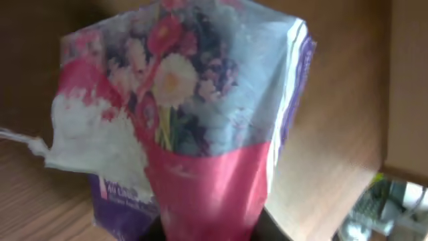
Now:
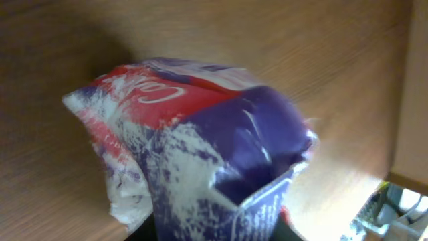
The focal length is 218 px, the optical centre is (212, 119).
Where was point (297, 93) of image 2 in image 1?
hidden
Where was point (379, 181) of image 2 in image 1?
[372, 173]
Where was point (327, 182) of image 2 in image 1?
[311, 176]
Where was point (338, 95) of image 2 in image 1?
[314, 81]
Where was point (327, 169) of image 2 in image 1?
[309, 162]
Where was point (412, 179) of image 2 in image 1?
[409, 171]
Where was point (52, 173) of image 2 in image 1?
out of view
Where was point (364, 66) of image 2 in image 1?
[342, 50]
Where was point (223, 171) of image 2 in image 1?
moved
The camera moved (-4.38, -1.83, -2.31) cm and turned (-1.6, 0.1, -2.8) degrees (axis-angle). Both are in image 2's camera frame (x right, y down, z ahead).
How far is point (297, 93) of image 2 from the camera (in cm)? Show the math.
Same point in image 1: hidden, so can't triangulate
Depth ≈ 26.2 cm
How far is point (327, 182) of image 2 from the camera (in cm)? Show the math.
Same point in image 1: (311, 176)
Lens distortion: small
Without the rotation = (311, 176) rotated by (1.6, -0.1, 2.8) degrees = (307, 174)
Shift in x = 307 - 327 = -20 px
Pixels from centre = 307 - 212 = 95 px
Depth = (focal length * move right - pixels from centre * move ahead) / shift = (218 * (-4.38) - 95 * (-2.31)) / (-20) = (-954.84 - (-219.45)) / (-20) = -735.39 / (-20) = 36.8 cm
